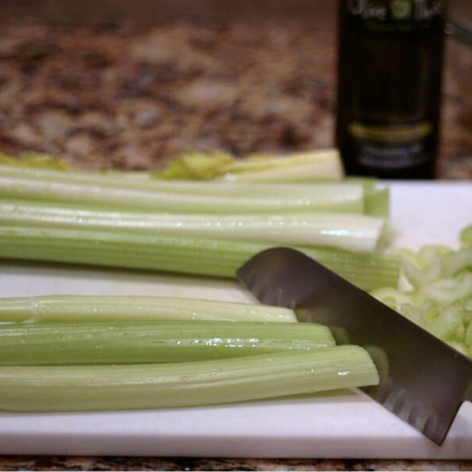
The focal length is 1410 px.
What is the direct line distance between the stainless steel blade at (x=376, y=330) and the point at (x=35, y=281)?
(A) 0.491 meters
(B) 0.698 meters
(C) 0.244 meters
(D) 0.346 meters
(C) 0.244 meters
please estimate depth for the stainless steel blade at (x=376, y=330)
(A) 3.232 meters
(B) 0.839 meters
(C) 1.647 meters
(B) 0.839 meters
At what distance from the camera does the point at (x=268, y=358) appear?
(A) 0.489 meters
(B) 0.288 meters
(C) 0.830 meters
(C) 0.830 meters
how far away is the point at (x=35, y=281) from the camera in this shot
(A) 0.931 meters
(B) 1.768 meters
(A) 0.931 meters
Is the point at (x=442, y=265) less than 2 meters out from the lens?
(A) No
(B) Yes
(B) Yes
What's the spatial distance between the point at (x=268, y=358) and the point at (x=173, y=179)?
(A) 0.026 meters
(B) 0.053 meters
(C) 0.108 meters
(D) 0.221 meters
(D) 0.221 meters
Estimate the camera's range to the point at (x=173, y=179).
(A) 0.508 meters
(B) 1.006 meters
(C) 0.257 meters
(B) 1.006 meters
